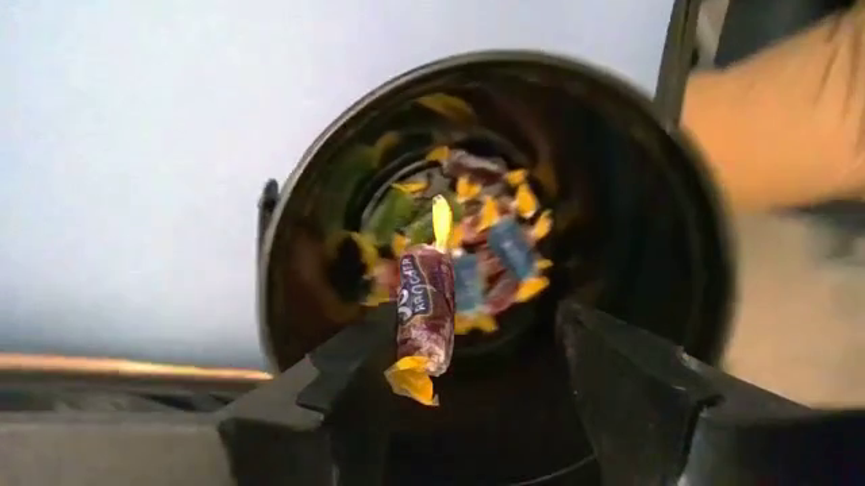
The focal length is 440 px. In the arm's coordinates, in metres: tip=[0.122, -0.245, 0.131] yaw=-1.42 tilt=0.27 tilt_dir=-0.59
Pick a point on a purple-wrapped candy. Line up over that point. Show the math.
Purple-wrapped candy: at (422, 313)
Where the gripper would land: (414, 250)
Offset right in the picture ≈ -0.014 m
Offset up in the picture ≈ 0.005 m, ignoring height (the point only appears below the landing spot because of the viewpoint)
Picture right, in the arm's axes = (cos(yaw), sin(yaw)) = (cos(-1.42), sin(-1.42)) = (0.150, -0.989)
Picture up, in the arm's axes = (-sin(yaw), cos(yaw)) = (0.989, 0.150)
Move = offset right × picture right + offset up × picture up = -0.014 × (0.150, -0.989) + 0.005 × (0.989, 0.150) = (0.003, 0.015) m
Goal = tip + move = (0.122, -0.245) + (0.003, 0.015) = (0.125, -0.230) m
Distance to move = √(0.003² + 0.015²) = 0.015 m
Already lined up (within 0.02 m)? 0.015 < 0.02, so yes
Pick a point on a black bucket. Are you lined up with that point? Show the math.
Black bucket: at (649, 243)
Where the gripper would land: (414, 250)
Offset right in the picture ≈ 0.087 m
Offset up in the picture ≈ 0.010 m
Picture right, in the arm's axes = (cos(yaw), sin(yaw)) = (cos(-1.42), sin(-1.42)) = (0.150, -0.989)
Picture up, in the arm's axes = (-sin(yaw), cos(yaw)) = (0.989, 0.150)
Move = offset right × picture right + offset up × picture up = 0.087 × (0.150, -0.989) + 0.010 × (0.989, 0.150) = (0.023, -0.085) m
Goal = tip + move = (0.122, -0.245) + (0.023, -0.085) = (0.145, -0.330) m
Distance to move = √(0.023² + (-0.085)²) = 0.088 m
Lined up (within 0.02 m)? 0.088 ≥ 0.02, so no
